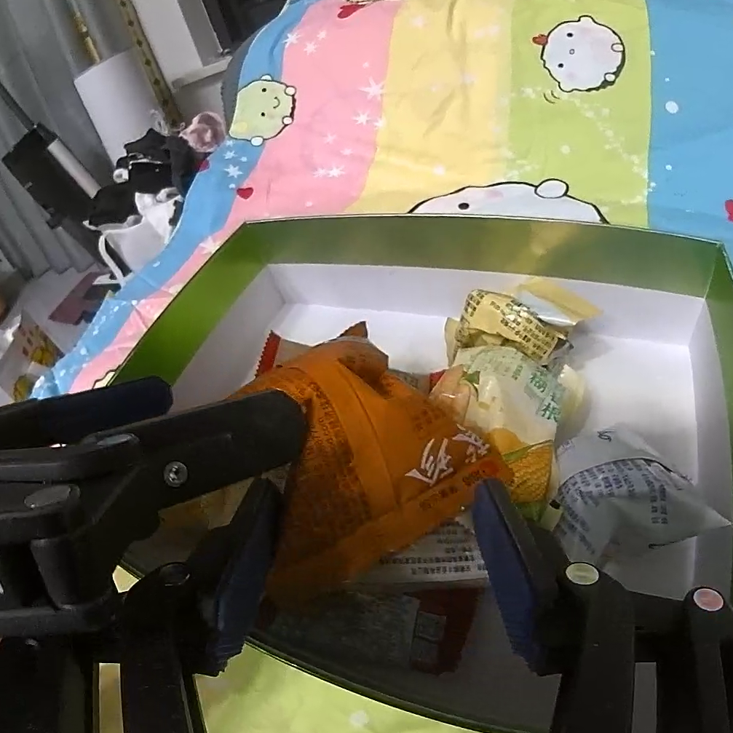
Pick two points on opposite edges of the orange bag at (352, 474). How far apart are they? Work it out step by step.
Real span: about 6.4 cm
Edges: (285, 362), (399, 551)
Apparent span = sqrt((399 - 285)^2 + (551 - 362)^2) = 221 px
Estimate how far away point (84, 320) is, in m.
1.204
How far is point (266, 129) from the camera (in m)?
0.421
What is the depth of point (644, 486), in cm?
12.4
